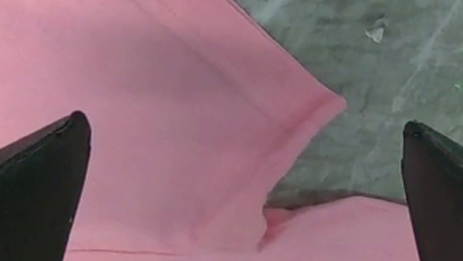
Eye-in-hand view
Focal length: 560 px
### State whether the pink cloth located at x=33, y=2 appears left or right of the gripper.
left

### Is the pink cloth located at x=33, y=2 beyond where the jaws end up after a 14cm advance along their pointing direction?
No

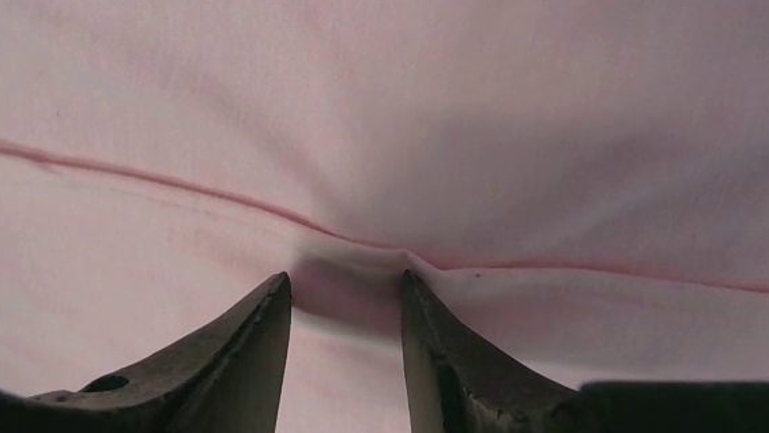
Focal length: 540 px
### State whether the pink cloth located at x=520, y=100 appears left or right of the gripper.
right

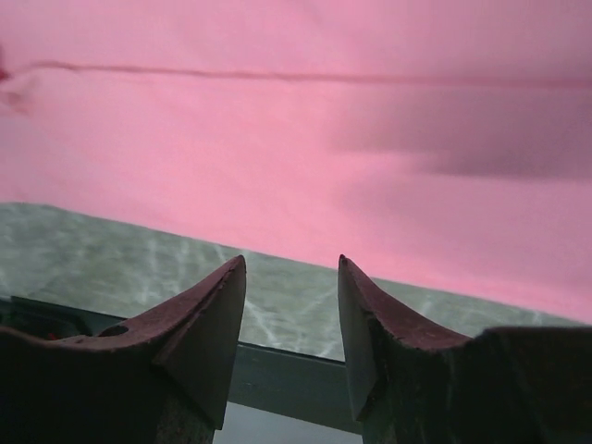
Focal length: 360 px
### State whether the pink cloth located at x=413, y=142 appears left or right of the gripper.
right

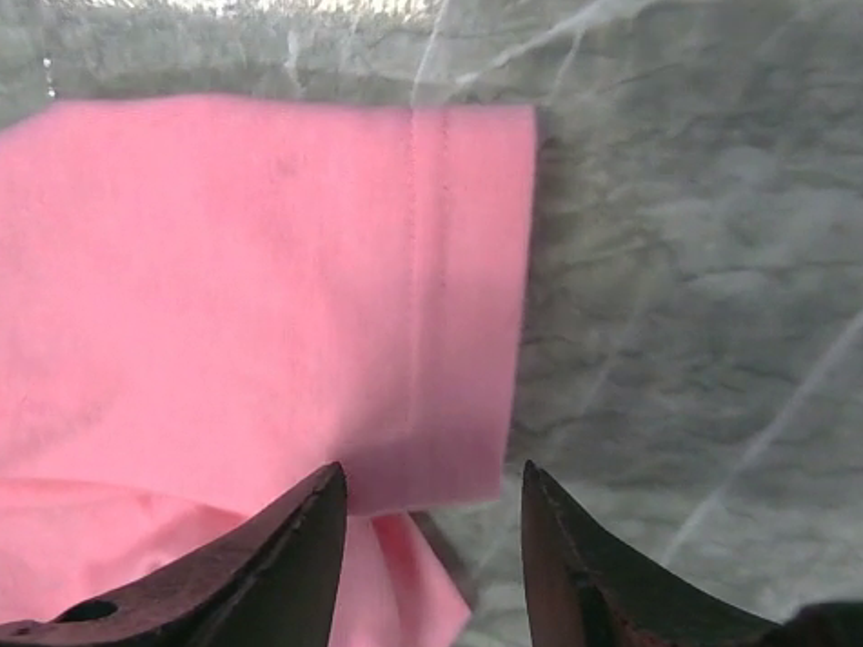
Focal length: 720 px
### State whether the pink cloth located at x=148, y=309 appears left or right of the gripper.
left

